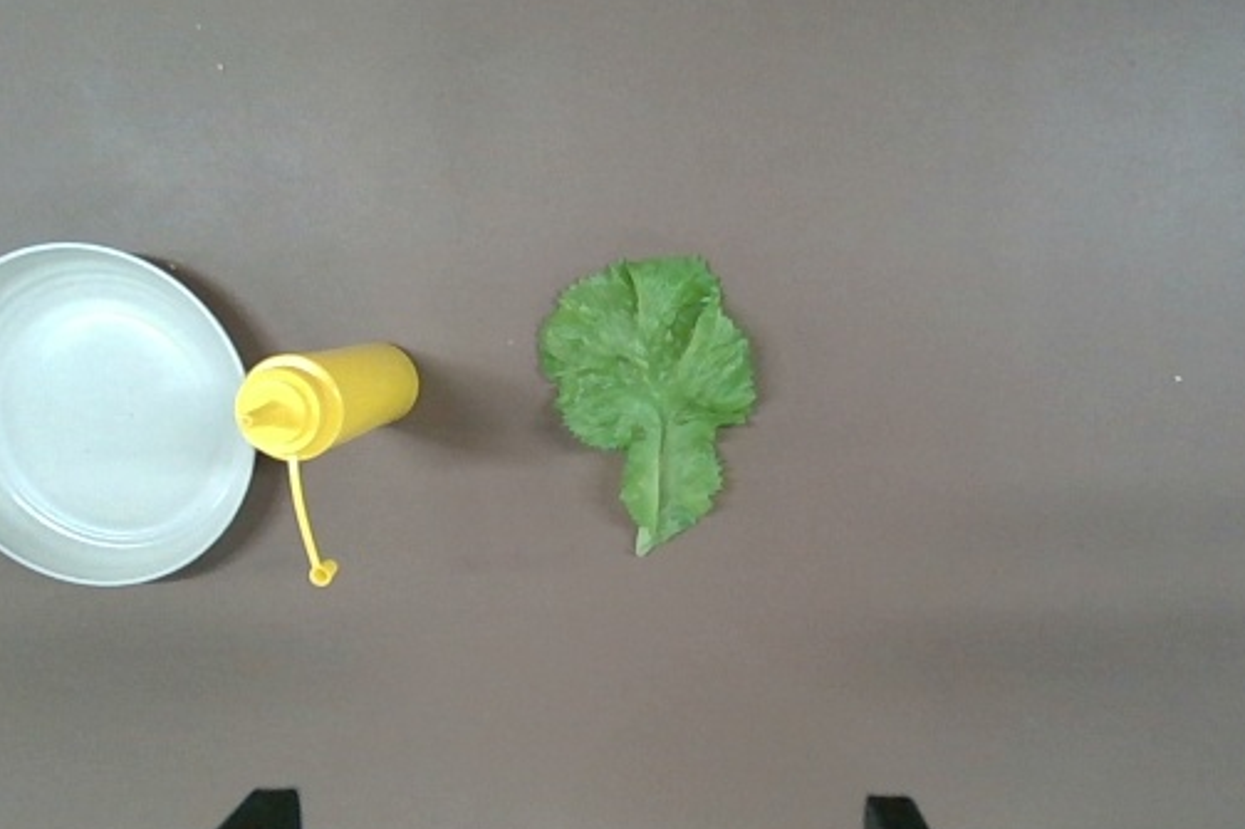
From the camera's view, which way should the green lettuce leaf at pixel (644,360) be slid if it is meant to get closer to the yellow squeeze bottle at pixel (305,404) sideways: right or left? left
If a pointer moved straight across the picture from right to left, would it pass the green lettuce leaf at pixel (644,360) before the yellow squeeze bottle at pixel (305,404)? yes
